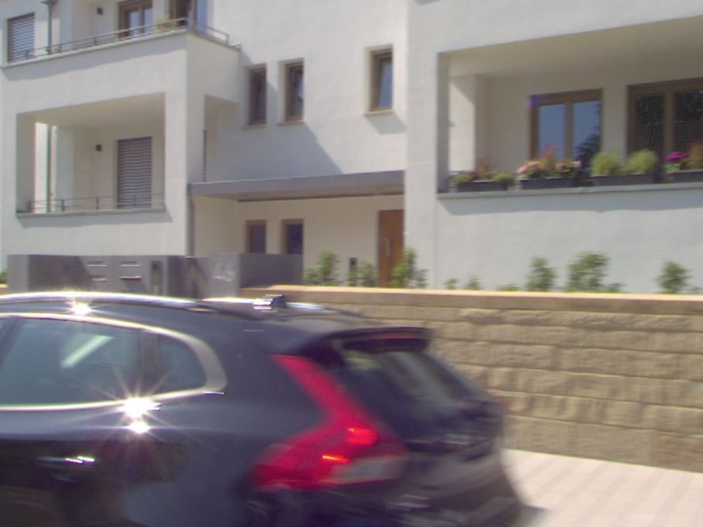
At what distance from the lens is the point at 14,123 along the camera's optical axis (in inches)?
659

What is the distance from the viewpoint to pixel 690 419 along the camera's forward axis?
6.22 meters

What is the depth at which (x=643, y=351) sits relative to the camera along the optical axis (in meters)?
6.42

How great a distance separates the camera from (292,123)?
15092 millimetres

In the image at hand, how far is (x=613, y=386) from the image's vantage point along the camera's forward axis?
6.53m

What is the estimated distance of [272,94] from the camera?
15334 millimetres

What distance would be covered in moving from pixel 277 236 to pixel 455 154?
149 inches

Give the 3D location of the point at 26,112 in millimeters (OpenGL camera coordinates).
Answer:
(-6742, 3004, -16678)

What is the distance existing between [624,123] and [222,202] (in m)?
7.10

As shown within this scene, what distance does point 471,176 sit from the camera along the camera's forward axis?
11.9 meters

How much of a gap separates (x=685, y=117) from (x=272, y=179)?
7.91 m

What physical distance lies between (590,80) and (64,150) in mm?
11403

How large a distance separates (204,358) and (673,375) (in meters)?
4.64

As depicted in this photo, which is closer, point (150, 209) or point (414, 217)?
point (414, 217)

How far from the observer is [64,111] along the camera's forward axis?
16525 mm

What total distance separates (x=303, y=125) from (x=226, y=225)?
2.32 m

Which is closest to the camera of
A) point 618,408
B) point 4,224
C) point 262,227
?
point 618,408

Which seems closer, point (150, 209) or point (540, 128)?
point (540, 128)

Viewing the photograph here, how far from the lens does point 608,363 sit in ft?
21.5

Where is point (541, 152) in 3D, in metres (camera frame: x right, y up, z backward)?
(3.07, 1.74, -13.58)

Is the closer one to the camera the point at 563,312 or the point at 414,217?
the point at 563,312

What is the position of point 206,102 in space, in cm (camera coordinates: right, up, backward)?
(-269, 288, -1511)

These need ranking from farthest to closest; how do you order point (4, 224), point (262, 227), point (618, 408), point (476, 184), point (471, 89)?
point (4, 224) → point (262, 227) → point (471, 89) → point (476, 184) → point (618, 408)
